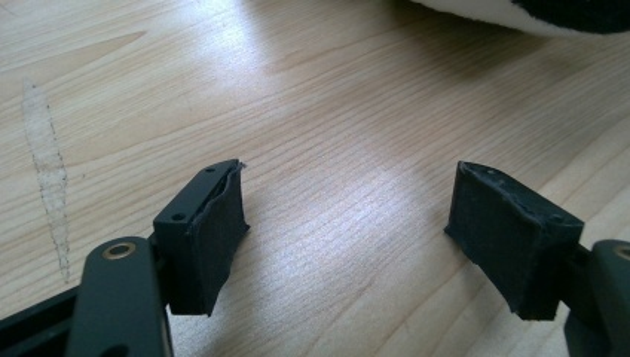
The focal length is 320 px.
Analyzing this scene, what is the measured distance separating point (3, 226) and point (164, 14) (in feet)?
0.367

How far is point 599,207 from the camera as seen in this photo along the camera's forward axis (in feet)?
0.356

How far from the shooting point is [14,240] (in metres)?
0.103

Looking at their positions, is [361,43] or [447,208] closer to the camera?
[447,208]

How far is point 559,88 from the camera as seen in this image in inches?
5.23

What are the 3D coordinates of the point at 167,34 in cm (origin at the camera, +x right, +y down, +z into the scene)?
(-6.9, -6.7, 14.9)

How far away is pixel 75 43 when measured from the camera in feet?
0.478

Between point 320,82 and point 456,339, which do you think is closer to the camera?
point 456,339

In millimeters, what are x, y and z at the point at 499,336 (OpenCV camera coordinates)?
(52, 45, 90)

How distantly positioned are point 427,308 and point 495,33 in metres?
0.129

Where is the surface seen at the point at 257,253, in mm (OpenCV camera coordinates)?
(-18, 23, 101)

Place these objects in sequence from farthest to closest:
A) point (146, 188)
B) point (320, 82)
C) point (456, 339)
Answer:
point (320, 82)
point (146, 188)
point (456, 339)

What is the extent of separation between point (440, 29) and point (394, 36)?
0.075 ft

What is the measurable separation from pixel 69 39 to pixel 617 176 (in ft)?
0.761

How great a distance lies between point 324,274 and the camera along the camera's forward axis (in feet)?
0.322

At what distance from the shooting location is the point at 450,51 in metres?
0.143

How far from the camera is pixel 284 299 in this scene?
9.5 cm

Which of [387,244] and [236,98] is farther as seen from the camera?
[236,98]

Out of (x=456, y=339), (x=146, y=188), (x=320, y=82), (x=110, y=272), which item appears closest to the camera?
(x=110, y=272)

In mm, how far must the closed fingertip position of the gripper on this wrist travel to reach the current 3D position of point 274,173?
25

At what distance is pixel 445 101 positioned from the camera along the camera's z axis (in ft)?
0.426

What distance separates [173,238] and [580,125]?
0.485ft

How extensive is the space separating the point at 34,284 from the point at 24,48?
112mm

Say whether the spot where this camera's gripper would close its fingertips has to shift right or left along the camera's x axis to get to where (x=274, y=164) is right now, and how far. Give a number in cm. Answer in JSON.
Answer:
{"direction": "left", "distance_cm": 2.5}

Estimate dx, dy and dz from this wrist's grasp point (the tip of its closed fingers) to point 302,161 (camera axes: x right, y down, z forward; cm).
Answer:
(-1.4, -0.8, 0.5)

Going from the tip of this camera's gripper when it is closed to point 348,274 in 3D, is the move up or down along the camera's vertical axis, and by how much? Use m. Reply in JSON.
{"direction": "down", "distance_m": 0.027}

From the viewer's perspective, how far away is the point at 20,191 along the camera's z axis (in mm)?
111
